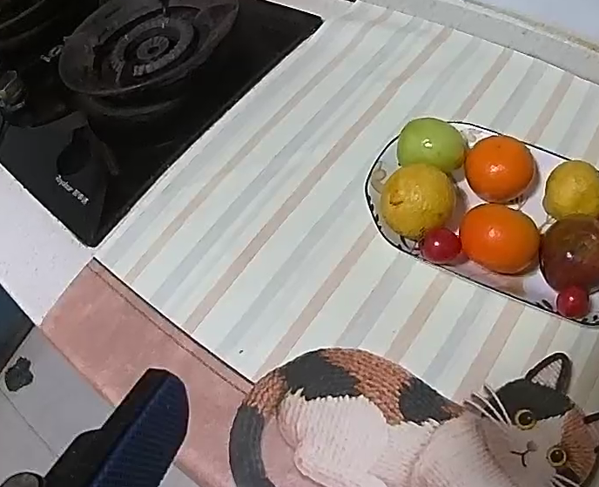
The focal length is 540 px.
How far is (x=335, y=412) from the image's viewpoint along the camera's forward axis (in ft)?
1.313

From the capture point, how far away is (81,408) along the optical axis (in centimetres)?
127.0

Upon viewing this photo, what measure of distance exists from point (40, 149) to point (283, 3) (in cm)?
37.8

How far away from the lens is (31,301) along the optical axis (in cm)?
50.6

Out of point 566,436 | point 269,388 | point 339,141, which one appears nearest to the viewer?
point 566,436

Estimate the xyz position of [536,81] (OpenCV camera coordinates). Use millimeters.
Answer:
(264, -184, 542)

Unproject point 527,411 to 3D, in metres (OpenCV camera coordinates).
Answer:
(0.169, 0.132, 0.370)

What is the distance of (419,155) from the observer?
0.450m

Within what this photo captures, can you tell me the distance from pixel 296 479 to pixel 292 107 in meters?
0.382

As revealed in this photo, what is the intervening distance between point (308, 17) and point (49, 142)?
0.372m

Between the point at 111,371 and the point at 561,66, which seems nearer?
the point at 111,371

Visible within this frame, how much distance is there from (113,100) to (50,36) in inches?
10.94

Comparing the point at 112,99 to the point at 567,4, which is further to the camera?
the point at 112,99

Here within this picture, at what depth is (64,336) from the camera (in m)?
0.478

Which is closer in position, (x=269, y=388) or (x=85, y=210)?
(x=269, y=388)

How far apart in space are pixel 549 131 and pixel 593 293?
193 mm

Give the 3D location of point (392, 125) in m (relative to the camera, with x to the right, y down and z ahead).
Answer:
(0.095, -0.123, 0.540)

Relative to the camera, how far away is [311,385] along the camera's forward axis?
0.415 meters

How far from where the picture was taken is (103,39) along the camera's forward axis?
0.669 meters

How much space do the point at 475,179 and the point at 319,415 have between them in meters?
0.237

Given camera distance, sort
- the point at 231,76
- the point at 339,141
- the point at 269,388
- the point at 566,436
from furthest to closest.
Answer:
the point at 231,76
the point at 339,141
the point at 269,388
the point at 566,436

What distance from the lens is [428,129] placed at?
1.471 ft

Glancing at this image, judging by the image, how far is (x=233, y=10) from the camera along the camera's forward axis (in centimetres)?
60.9
